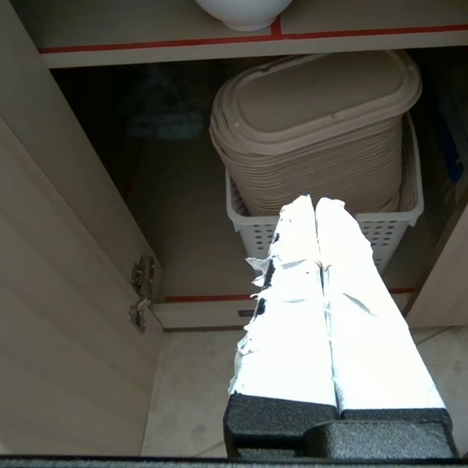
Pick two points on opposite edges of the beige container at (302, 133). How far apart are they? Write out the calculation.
Real size ≈ 22.7 cm
Opposite edges: (211, 136), (401, 130)
Size in the image = √((401 - 211)² + (136 - 130)²) = 190 px
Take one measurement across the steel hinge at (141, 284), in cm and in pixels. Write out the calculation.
Real size ≈ 10.8 cm
Opposite edges: (138, 330), (144, 256)
Size in the image = √((144 - 138)² + (330 - 256)²) = 74 px
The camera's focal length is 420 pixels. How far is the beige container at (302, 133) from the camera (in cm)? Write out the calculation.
Distance = focal length · real size / size in the image = 420 · 22.7 / 190 = 50.2 cm
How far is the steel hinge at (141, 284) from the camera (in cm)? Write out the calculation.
Distance = focal length · real size / size in the image = 420 · 10.8 / 74 = 61.3 cm
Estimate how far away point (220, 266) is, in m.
0.727
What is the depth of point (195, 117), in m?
0.920
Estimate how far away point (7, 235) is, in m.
0.338
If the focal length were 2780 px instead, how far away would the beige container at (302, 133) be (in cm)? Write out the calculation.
Distance = focal length · real size / size in the image = 2780 · 22.7 / 190 = 332.1 cm
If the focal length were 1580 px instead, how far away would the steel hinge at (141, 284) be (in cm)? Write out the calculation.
Distance = focal length · real size / size in the image = 1580 · 10.8 / 74 = 230.6 cm
